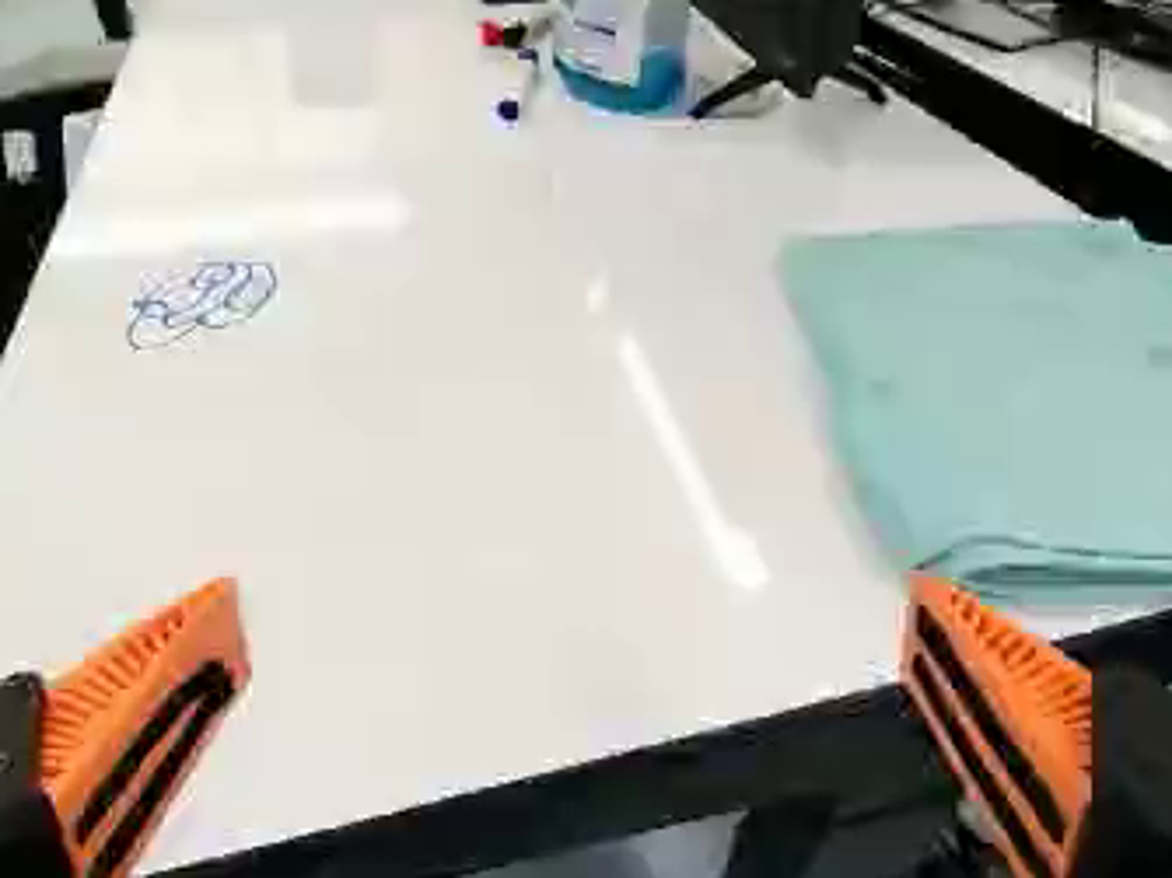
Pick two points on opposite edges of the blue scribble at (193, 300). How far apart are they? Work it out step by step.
Physical span ~ 7.4 cm
Edges: (129, 315), (279, 281)
Span in the image = sqrt((279 - 129)**2 + (315 - 281)**2) = 154 px
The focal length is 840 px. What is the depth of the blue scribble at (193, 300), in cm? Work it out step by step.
Depth = focal length * physical span / span in the image = 840 * 7.4 / 154 = 40.4 cm
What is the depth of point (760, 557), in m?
0.299
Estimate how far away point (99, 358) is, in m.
0.392
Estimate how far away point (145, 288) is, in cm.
43.7
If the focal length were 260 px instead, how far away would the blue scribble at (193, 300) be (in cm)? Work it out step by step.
Depth = focal length * physical span / span in the image = 260 * 7.4 / 154 = 12.5 cm
